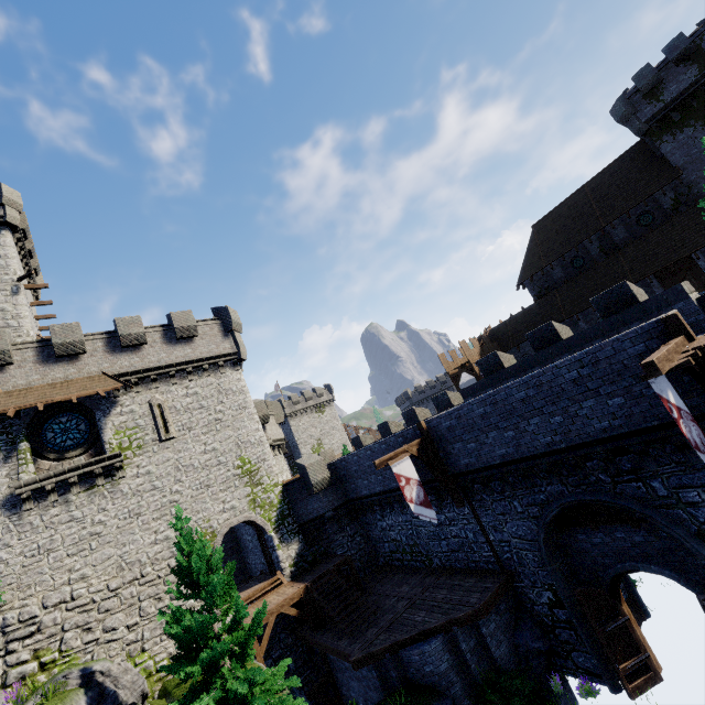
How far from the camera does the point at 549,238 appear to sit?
3766cm

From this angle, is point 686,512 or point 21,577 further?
point 21,577

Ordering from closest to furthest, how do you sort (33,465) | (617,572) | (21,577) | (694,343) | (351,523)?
1. (694,343)
2. (617,572)
3. (21,577)
4. (33,465)
5. (351,523)

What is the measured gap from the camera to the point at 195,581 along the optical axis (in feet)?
38.8

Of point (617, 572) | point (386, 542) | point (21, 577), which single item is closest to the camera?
point (617, 572)

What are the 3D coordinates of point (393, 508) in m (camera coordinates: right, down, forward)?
(2.34, 8.84, 20.00)

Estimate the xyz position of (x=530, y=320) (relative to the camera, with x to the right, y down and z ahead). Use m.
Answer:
(18.78, -3.43, 37.22)

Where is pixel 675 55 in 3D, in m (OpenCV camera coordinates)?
(24.43, -22.44, 26.64)

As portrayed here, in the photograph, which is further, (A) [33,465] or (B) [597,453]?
(A) [33,465]

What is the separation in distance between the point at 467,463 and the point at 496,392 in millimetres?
3619

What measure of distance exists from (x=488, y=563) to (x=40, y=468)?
2173 cm

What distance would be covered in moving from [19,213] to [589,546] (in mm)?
40907

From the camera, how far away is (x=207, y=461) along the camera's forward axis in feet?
68.2

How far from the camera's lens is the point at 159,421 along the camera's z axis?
2028cm

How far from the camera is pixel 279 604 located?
17078 millimetres

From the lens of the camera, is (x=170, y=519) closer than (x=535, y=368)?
No

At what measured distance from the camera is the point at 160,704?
1394 centimetres

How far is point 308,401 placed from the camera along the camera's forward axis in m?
62.2

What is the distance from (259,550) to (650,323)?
942 inches

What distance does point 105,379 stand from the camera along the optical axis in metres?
19.3

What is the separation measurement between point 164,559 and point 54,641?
15.0 feet

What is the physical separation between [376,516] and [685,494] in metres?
15.3

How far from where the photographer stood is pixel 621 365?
10117mm
